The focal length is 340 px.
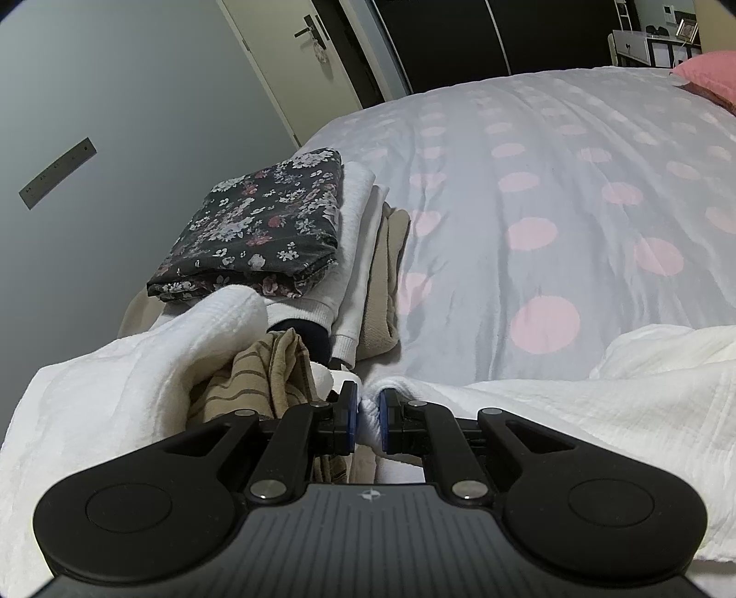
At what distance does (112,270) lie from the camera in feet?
3.769

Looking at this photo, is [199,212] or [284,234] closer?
[284,234]

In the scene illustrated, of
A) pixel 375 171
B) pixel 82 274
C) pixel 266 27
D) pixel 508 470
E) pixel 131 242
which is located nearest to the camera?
pixel 508 470

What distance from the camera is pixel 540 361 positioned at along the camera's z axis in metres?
0.278

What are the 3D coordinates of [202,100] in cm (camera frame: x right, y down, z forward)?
(-93.6, -114.2, 146.5)

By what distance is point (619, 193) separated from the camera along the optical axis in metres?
0.388

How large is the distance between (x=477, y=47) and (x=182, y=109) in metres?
1.777

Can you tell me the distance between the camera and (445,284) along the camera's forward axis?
0.389 metres

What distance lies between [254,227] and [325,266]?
10.3cm

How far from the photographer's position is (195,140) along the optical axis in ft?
4.833

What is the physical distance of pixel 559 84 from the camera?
826 millimetres

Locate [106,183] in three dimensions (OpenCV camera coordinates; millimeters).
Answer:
(-1146, -539, 1077)

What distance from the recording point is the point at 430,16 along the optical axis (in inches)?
60.70

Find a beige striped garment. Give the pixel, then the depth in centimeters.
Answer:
(271, 373), 14.2 centimeters

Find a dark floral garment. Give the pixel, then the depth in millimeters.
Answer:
(257,225), 328 millimeters

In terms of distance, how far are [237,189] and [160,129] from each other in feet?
4.557

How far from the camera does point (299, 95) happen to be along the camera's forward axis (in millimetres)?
1879

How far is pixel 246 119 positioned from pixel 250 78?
0.317 metres

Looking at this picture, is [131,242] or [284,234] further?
[131,242]
